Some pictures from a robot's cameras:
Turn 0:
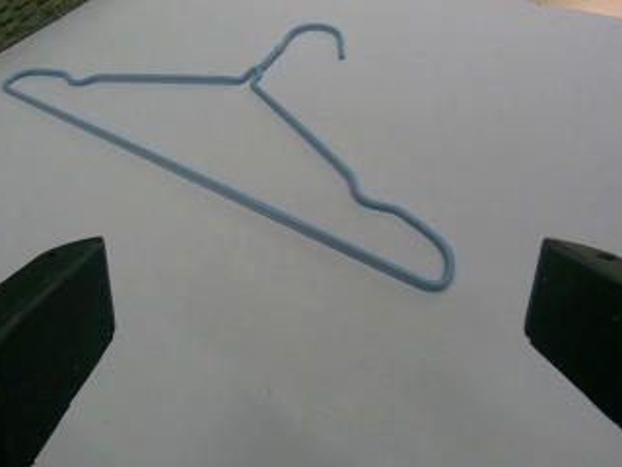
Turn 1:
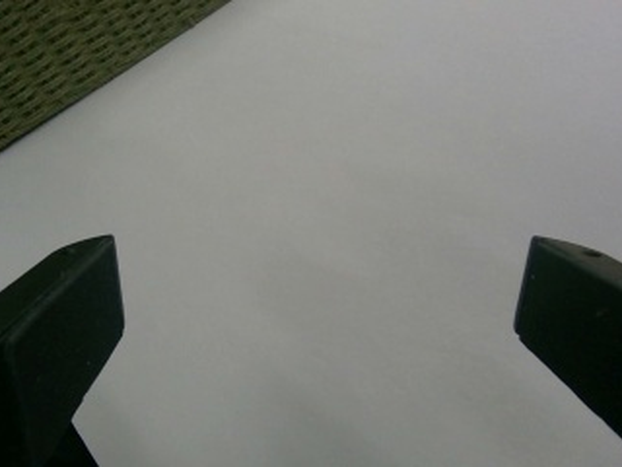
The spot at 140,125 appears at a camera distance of 35 cm.
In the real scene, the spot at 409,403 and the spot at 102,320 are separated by 16 cm, point to point.
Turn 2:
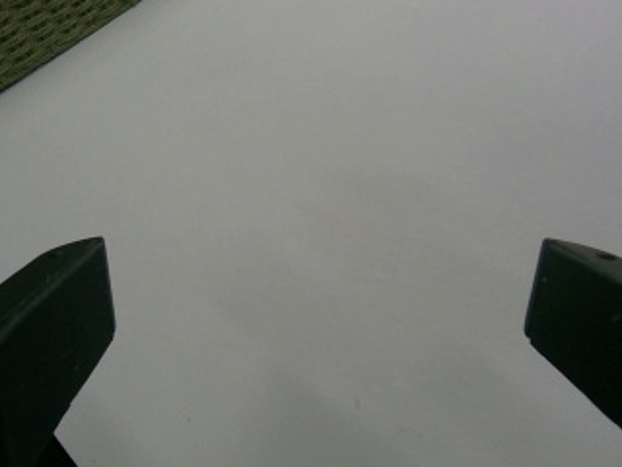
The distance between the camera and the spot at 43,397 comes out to 6 cm.
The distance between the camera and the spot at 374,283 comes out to 22 cm.
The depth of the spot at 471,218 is 24 cm.
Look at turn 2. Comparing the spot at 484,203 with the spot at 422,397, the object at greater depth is the spot at 484,203.
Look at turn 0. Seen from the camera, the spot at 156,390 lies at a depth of 20 cm.
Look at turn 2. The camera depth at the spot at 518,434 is 18 cm.
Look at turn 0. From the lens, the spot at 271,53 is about 35 cm away.
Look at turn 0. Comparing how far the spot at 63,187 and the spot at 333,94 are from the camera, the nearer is the spot at 63,187.
